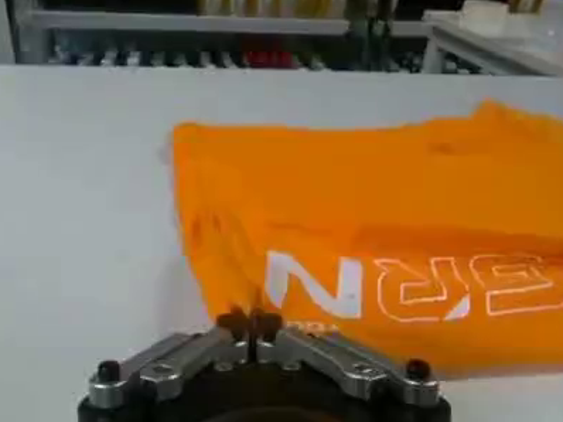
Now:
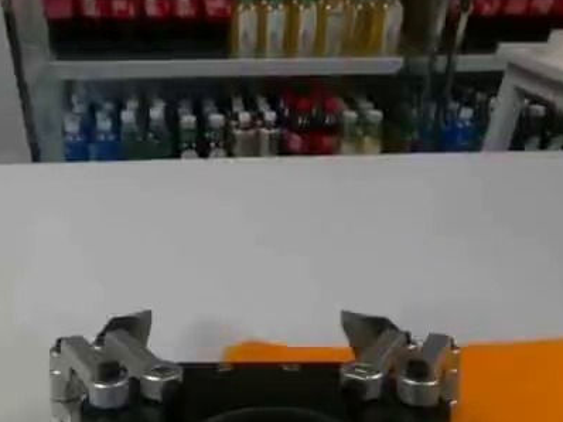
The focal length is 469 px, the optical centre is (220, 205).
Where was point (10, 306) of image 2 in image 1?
[43, 130]
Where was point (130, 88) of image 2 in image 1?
[109, 42]
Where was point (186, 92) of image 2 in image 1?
[158, 49]
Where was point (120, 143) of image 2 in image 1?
hidden
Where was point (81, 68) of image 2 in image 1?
[65, 18]
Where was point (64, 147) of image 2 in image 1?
hidden
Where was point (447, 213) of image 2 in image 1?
[337, 101]
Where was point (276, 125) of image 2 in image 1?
hidden
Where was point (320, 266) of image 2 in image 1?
[243, 120]
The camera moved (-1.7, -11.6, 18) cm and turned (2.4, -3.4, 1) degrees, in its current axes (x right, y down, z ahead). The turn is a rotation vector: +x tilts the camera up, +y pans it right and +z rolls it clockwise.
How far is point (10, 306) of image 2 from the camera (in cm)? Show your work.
Match in image 1: (43, 130)
Lens distortion: small
Without the rotation = (43, 130) rotated by (-2.4, 3.4, -1) degrees = (74, 154)
Shift in y = 154 - 306 = -152 px
Pixels from centre = 154 - 205 = -51 px
Depth = (focal length · move down - pixels from centre · move ahead) / shift = (469 · (-11.6) - (-51) · 18) / (-152) = (-5440.4 - (-918)) / (-152) = -4522.4 / (-152) = 29.8 cm
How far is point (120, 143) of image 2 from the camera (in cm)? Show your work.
Match in image 1: hidden, so can't triangulate
Depth ≈ 120.4 cm
